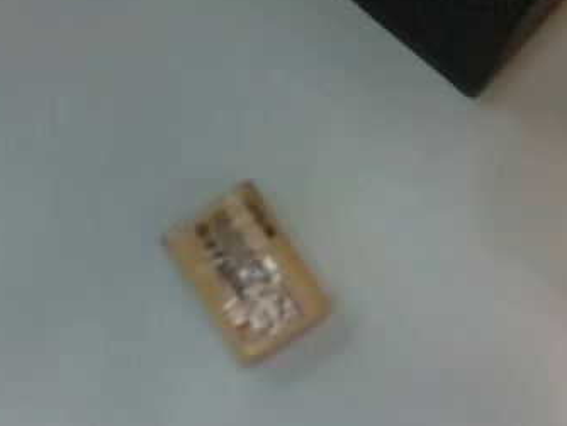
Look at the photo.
1. Find the depth of the spot at pixel <196, 39>. Measure in centimetres. Tell me briefly.
22.7 cm or so.
2. Any idea how far the spot at pixel <131, 411> is from the point at <247, 272>, in centimetres? Answer in a sentence.
I get 3.9 cm.
3. What is the distance between the camera and the point at <247, 272>, in centimetres? Tell me briefly.
20.5 cm, roughly.
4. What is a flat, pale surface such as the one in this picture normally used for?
A flat surface of this kind is normally used for placing objects upon.
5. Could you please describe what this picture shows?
The picture is a blurry view of a small tan rectangular object with dark and shiny markings lying on a pale surface, with part of a dark textured object visible at the upper right.
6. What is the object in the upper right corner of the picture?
It is a partly visible, dark object with a textured surface and a pointed corner.
7. Estimate the camera's range to the spot at pixel <58, 162>. Measure in centimetres. Tell me briefly.
Around 22.2 cm.
